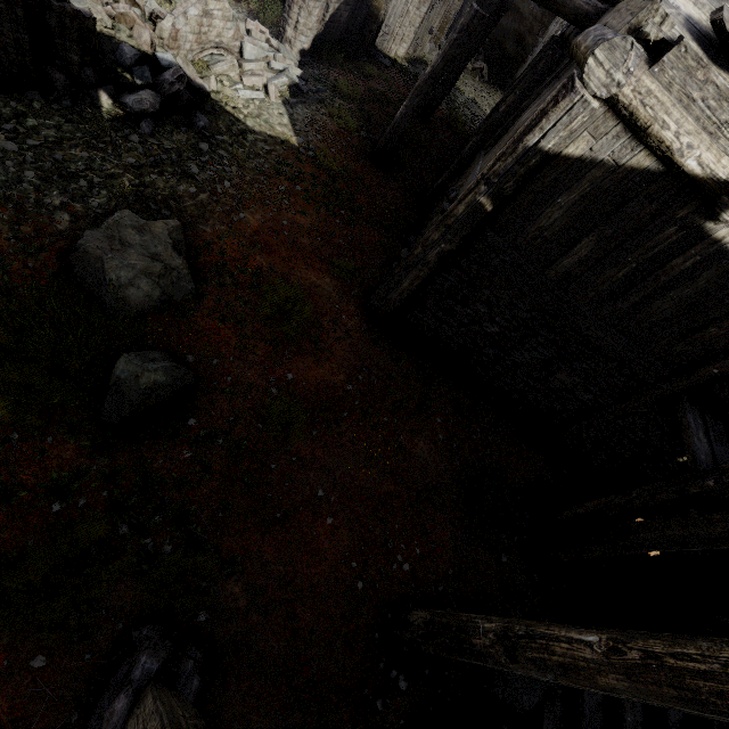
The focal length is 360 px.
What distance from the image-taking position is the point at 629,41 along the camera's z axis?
4.25 metres

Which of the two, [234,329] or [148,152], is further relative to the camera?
[148,152]

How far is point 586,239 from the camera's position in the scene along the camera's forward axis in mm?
5660

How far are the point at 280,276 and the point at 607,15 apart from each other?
7139mm

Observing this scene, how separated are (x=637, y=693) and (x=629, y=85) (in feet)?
20.2

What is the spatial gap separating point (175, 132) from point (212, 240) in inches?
112

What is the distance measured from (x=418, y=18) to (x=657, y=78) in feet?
52.6

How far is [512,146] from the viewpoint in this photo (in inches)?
203

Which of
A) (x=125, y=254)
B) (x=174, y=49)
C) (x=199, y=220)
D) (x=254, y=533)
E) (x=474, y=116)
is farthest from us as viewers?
(x=474, y=116)

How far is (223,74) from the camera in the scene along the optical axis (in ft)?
29.5

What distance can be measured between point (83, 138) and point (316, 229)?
4367 mm

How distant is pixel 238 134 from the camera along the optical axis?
830cm

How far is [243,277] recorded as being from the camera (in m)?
6.68

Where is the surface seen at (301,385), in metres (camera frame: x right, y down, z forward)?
(-1.09, 0.36, 6.29)

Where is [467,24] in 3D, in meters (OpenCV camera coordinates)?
(2.25, -7.43, 7.97)

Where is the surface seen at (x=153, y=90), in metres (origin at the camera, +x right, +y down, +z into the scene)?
(-4.26, -5.53, 7.36)

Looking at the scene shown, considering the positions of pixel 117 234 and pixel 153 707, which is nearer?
pixel 153 707

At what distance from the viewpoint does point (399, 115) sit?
9.61 m

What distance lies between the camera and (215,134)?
26.0 ft

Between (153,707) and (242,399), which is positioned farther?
(242,399)

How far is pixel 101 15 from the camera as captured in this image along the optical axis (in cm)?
712

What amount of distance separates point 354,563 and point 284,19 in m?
14.2

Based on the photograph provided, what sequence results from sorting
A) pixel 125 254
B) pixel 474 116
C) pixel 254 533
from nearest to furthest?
pixel 254 533, pixel 125 254, pixel 474 116
